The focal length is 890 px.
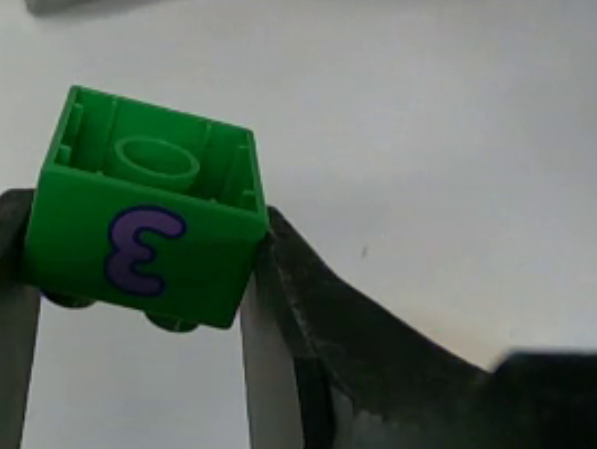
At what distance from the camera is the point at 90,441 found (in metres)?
0.080

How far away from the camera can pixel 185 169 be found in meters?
0.139

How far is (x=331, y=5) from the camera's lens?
14.37 inches

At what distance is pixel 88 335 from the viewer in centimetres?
8.7

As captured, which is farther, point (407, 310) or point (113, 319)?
point (407, 310)

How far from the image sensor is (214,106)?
342 mm

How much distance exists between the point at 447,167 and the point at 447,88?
0.111ft

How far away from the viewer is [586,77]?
409mm

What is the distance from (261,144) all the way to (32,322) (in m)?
0.263

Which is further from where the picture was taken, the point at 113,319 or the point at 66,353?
the point at 113,319

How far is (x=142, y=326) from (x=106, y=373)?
0.015 m

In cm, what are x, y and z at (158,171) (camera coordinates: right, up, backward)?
(-2.2, 0.8, -13.9)

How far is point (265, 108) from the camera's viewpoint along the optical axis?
1.148 ft

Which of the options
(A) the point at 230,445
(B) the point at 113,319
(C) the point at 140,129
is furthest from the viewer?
(C) the point at 140,129

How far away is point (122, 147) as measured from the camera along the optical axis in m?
0.134

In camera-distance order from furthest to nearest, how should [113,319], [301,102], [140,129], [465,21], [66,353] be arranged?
1. [465,21]
2. [301,102]
3. [140,129]
4. [113,319]
5. [66,353]

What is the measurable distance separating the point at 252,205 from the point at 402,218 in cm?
24.2

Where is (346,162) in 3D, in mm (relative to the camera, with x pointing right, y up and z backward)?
(19, 25, -361)

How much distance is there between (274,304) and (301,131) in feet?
0.843

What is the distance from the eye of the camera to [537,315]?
0.389 metres

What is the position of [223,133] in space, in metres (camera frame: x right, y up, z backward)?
(-0.013, 0.015, -0.146)

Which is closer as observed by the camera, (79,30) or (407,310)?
(79,30)

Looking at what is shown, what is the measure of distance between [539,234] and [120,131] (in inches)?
11.16
